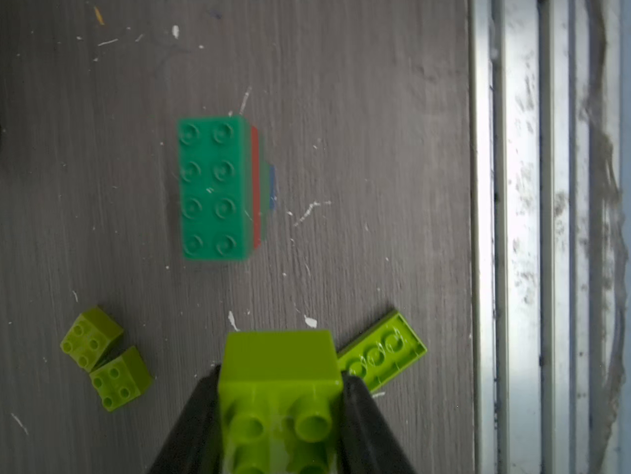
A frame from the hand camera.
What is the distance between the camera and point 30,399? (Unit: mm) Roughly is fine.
269 mm

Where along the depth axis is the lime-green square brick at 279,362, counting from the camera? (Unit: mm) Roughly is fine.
86 mm

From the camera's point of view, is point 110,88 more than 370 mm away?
no

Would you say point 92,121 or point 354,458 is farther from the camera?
point 92,121

